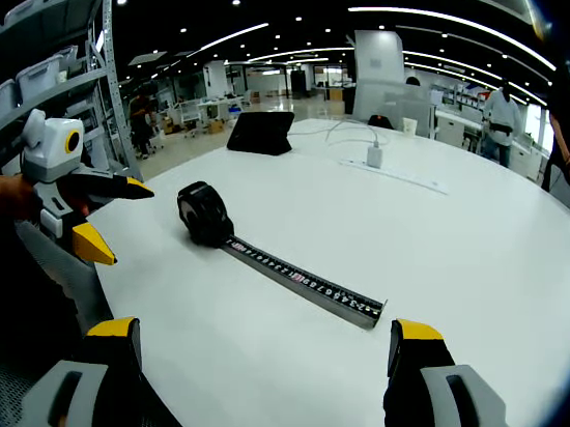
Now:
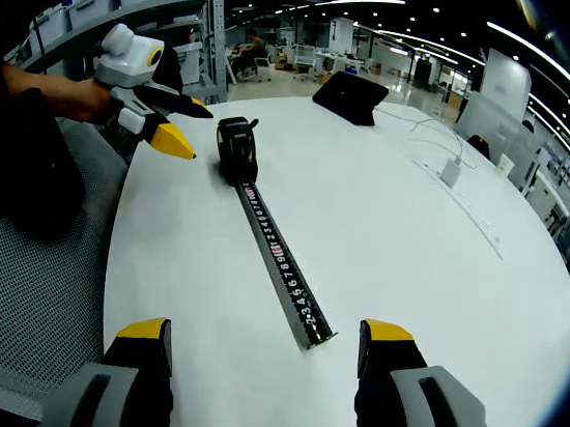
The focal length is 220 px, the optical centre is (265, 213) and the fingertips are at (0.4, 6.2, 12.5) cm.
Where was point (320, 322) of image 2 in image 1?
[368, 303]
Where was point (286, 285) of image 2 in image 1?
[326, 295]
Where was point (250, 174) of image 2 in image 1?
[227, 231]
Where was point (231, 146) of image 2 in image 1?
[205, 210]
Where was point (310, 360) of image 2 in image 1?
[376, 333]
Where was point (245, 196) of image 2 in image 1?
[235, 251]
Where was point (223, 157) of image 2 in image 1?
[192, 226]
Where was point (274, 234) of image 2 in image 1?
[285, 267]
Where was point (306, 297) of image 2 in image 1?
[346, 295]
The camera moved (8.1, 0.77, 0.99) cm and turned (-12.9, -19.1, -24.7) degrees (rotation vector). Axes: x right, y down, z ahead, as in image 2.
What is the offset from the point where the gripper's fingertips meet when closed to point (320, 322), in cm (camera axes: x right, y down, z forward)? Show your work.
Match in image 1: (368, 303)
Lens distortion: noticeable, but triangulation still works here
With the camera's turn undone = (368, 303) rotated by (12.9, 19.1, 24.7) degrees = (412, 316)
Disparity in x = 412 - 320 = 92 px
Pixels from centre = 412 - 265 = 147 px
Depth = (focal length × move right - pixels from centre × move ahead) / disparity = (220 × 8.1 - 147 × 0.99) / 92 = (1782 - 145.53) / 92 = 1636.47 / 92 = 17.8 cm
Right of the camera ≈ 5.0 cm
Down from the camera ≈ 9.9 cm
From the fingertips = (right, down, depth) - fingertips = (5.0, 9.9, 17.8) - (0.4, 6.2, 12.5) = (4.6, 3.7, 5.3) cm
Between the fingers? no
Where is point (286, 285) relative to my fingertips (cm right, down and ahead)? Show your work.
Match in image 1: (326, 295)
Lens distortion: small
With the camera's turn undone = (326, 295) rotated by (12.9, 19.1, 24.7) degrees = (371, 285)
Disparity in x = 371 - 286 = 85 px
Pixels from centre = 371 - 265 = 106 px
Depth = (focal length × move right - pixels from centre × move ahead) / disparity = (220 × 8.1 - 106 × 0.99) / 85 = (1782 - 104.94) / 85 = 1677.06 / 85 = 19.7 cm
Right of the camera ≈ 1.9 cm
Down from the camera ≈ 6.8 cm
From the fingertips = (right, down, depth) - fingertips = (1.9, 6.8, 19.7) - (0.4, 6.2, 12.5) = (1.5, 0.6, 7.2) cm
Between the fingers? no
